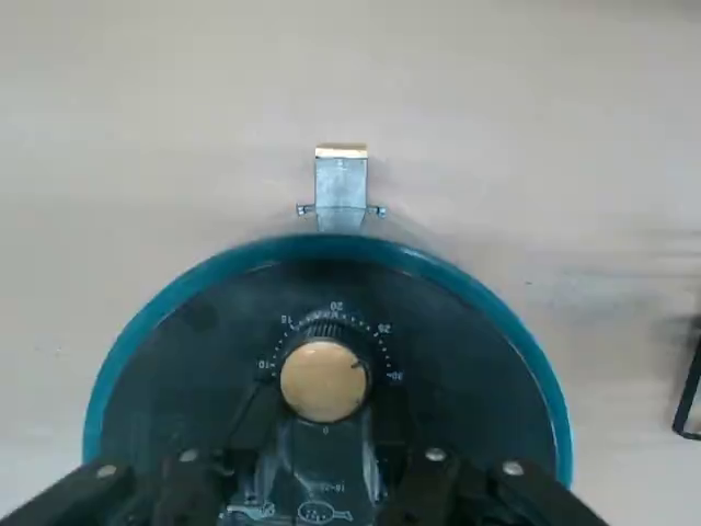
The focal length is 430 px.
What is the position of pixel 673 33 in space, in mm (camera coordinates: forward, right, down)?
(388, 294, -216)

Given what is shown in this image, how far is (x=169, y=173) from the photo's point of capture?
1.364 ft

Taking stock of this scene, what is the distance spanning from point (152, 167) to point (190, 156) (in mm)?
39

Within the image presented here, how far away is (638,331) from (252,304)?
43.4cm

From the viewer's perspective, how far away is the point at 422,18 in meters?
0.389

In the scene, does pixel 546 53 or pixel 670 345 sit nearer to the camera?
pixel 546 53

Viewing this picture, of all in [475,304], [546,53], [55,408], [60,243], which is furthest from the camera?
[55,408]

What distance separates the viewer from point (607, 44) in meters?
0.390

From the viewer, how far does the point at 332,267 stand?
0.162m

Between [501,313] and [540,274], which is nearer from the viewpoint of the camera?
[501,313]

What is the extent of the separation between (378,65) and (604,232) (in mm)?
276

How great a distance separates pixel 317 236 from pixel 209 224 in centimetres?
29.3

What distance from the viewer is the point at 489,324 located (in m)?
0.166

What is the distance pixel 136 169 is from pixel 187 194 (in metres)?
0.056

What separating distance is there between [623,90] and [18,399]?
69.9cm

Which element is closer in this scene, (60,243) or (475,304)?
(475,304)

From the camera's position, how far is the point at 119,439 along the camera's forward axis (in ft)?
0.576

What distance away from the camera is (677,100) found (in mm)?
397

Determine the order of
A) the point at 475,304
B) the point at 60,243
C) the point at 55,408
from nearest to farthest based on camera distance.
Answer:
1. the point at 475,304
2. the point at 60,243
3. the point at 55,408

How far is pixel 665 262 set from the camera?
423 mm

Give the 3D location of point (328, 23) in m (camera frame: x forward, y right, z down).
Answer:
(0.391, -0.024, -0.227)

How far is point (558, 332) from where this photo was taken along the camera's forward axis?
438 mm

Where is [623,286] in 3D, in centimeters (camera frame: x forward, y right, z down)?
(42.8, 27.5, 1.9)
